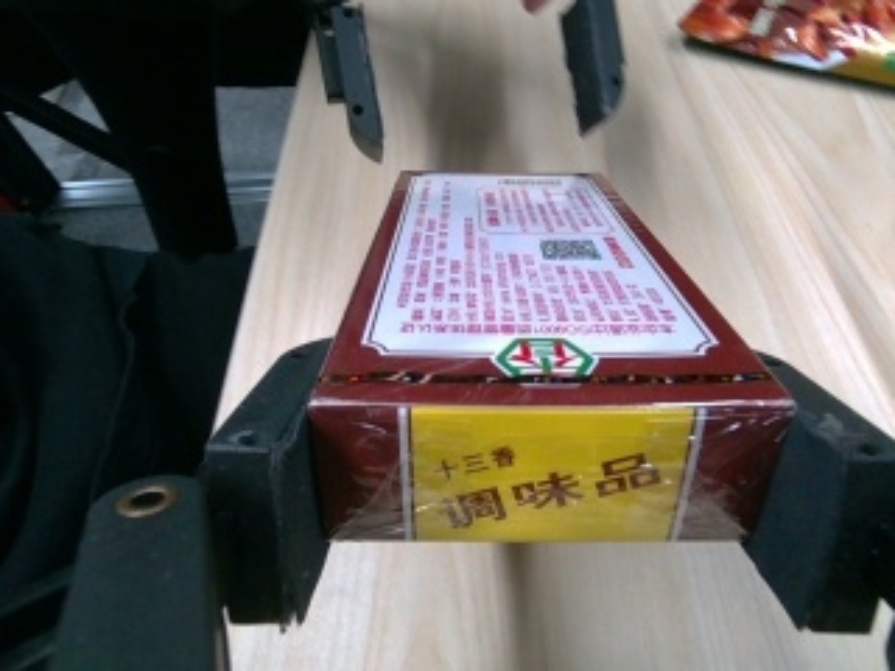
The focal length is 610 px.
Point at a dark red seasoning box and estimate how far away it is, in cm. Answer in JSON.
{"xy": [552, 406], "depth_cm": 7.2}
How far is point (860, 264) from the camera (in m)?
0.218
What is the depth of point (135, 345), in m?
0.266
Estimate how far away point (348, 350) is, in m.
0.082
